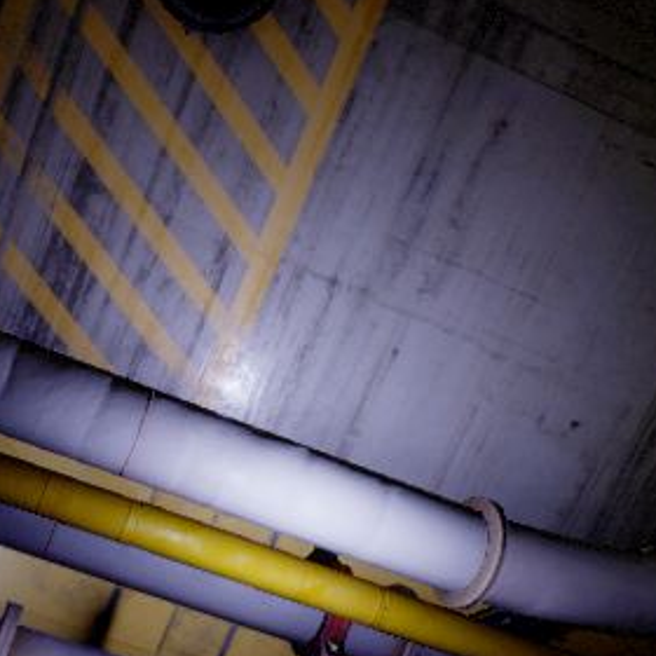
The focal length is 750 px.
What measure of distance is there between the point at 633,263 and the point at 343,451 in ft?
7.43

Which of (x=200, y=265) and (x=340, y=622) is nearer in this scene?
(x=340, y=622)

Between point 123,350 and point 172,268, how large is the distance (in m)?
0.62

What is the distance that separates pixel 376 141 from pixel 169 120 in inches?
50.5

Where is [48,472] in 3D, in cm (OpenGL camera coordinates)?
(-150, -77, -376)

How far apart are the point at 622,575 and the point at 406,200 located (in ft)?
8.34

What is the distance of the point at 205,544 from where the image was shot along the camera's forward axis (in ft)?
12.9

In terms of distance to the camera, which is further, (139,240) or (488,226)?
(488,226)

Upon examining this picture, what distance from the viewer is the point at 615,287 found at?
5412mm

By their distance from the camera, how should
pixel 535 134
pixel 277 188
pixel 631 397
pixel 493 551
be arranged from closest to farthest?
pixel 493 551 < pixel 277 188 < pixel 535 134 < pixel 631 397

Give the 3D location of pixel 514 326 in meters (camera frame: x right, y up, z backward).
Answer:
(1.19, -0.02, -5.30)

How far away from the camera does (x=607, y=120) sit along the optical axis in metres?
5.22

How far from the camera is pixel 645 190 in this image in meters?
5.35

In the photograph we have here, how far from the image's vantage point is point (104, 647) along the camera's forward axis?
16.3 ft

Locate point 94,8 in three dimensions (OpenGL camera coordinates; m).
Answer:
(-1.39, 1.86, -4.41)

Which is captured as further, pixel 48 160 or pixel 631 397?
pixel 631 397

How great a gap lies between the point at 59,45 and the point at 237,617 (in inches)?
141

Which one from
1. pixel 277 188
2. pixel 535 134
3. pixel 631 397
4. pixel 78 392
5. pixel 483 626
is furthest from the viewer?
pixel 631 397

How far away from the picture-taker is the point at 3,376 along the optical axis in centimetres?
343

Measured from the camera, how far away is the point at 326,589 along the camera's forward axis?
411 centimetres

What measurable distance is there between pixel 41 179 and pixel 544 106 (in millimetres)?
3156

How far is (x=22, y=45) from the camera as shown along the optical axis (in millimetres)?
4341

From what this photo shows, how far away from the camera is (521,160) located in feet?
16.8
